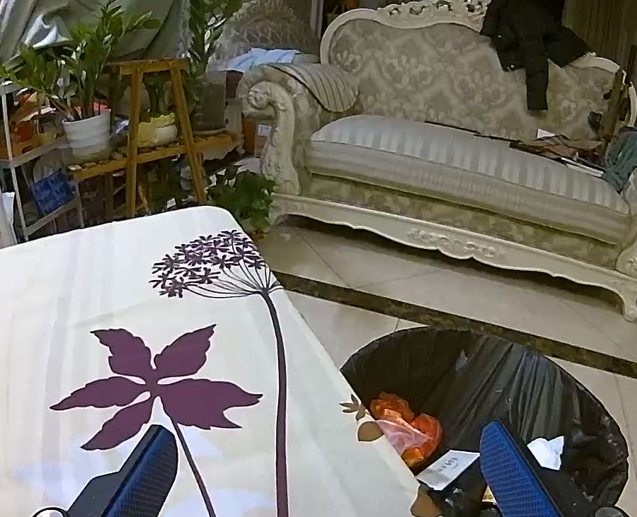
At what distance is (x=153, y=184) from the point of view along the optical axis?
1369 mm

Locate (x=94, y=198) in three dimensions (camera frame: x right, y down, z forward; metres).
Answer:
(-0.822, -0.243, 1.447)

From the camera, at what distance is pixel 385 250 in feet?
5.78

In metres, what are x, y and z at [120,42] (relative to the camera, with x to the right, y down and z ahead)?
(-0.686, -0.782, 1.281)

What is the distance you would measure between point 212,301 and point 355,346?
0.96 meters

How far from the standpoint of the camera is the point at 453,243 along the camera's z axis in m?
1.61

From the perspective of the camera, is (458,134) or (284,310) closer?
(284,310)

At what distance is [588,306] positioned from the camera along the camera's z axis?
1.51 m

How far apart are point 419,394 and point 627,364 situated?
4.104ft

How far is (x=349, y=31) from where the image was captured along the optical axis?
6.819ft

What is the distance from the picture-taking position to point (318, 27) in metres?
4.45

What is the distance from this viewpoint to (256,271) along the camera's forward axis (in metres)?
0.38

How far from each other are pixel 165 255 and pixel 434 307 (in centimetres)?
118.8

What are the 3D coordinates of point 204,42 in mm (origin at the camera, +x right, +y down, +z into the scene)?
(-365, -709, 1250)

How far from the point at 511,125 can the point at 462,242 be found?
0.74 meters

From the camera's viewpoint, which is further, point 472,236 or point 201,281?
point 472,236

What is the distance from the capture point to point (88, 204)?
1.48 m

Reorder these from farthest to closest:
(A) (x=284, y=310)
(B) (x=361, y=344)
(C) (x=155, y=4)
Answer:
(C) (x=155, y=4) → (B) (x=361, y=344) → (A) (x=284, y=310)

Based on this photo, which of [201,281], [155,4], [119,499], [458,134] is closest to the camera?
[119,499]

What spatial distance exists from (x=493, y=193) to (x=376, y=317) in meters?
0.61

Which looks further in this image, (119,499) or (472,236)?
(472,236)

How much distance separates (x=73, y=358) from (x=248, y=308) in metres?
0.14

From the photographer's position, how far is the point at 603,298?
1.58m
